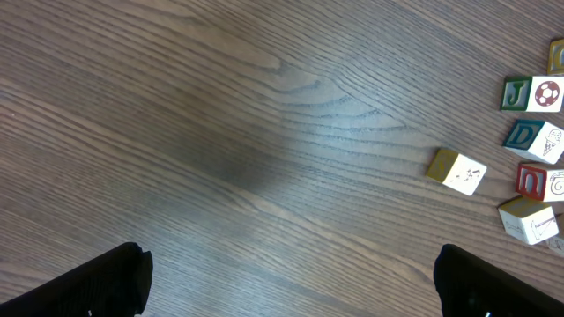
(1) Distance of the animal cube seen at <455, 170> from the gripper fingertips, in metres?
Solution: 0.218
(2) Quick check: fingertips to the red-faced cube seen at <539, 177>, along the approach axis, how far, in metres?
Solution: 0.160
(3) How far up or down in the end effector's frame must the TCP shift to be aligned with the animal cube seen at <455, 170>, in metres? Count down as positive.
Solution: 0.047
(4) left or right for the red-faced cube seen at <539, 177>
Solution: right
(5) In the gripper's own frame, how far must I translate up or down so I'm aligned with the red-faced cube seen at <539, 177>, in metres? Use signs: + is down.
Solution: 0.059
